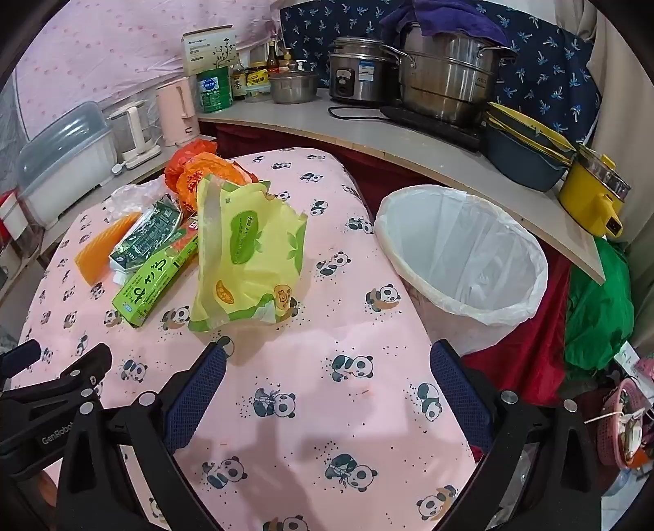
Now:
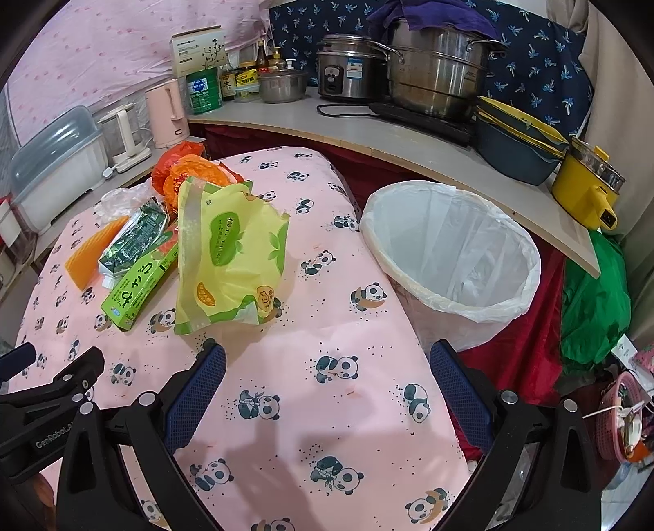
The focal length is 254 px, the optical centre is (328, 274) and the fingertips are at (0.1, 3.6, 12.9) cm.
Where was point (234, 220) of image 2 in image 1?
[254, 219]
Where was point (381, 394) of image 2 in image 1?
[395, 393]
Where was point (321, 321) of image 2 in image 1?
[336, 320]
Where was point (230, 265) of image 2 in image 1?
[248, 263]
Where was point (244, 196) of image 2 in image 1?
[263, 195]
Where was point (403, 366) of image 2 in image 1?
[416, 366]
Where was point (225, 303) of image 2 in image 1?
[243, 301]
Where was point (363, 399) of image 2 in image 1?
[377, 398]
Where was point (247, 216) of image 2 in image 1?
[266, 215]
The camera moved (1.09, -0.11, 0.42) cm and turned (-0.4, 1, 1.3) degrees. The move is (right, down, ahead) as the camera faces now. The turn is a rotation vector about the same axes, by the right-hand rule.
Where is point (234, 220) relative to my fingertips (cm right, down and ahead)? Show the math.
Same point in image 1: (254, 219)
Lens distortion: too large to triangulate
Estimated depth ≈ 19.9 cm
Right of the camera ≈ -7.9 cm
Down from the camera ≈ -4.5 cm
Offset = (right, down, depth) - fingertips = (-7.9, -4.5, 19.9) - (0.1, 3.6, 12.9) = (-8.0, -8.1, 7.0) cm
Is that point where the fingertips would close? no
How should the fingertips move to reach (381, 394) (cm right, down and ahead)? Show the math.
Same point in image 1: (395, 393)
Lens distortion: too large to triangulate
Estimated depth ≈ 18.1 cm
Right of the camera ≈ 4.2 cm
Down from the camera ≈ 9.4 cm
Offset = (right, down, depth) - fingertips = (4.2, 9.4, 18.1) - (0.1, 3.6, 12.9) = (4.1, 5.8, 5.2) cm
Is that point where the fingertips would close? no
